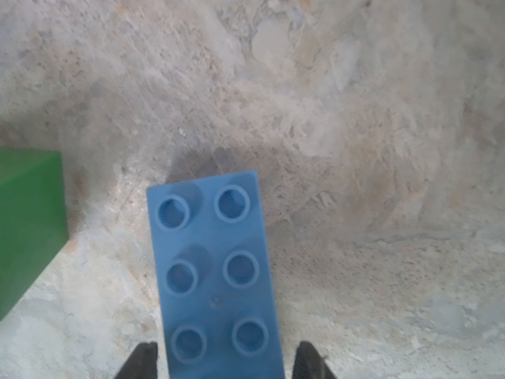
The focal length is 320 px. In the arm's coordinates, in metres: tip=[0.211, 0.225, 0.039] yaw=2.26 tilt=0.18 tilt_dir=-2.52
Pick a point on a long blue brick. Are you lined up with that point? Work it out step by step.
Long blue brick: pixel (216, 297)
Going straight down, the gripper lands at: (225, 354)
Error right in the image ≈ -0.003 m
Error up in the image ≈ 0.022 m
Image right, in the arm's axes = (cos(yaw), sin(yaw)) = (cos(2.26), sin(2.26)) = (-0.636, 0.772)
Image up, in the arm's axes = (-sin(yaw), cos(yaw)) = (-0.772, -0.636)
Move = error right × image right + error up × image up = -0.003 × (-0.636, 0.772) + 0.022 × (-0.772, -0.636) = (-0.015, -0.016) m
New position = tip + move = (0.211, 0.225) + (-0.015, -0.016) = (0.196, 0.209) m
Length of the move = √((-0.015)² + (-0.016)²) = 0.022 m
Lined up (within 0.02 m)? 0.022 ≥ 0.02, so no
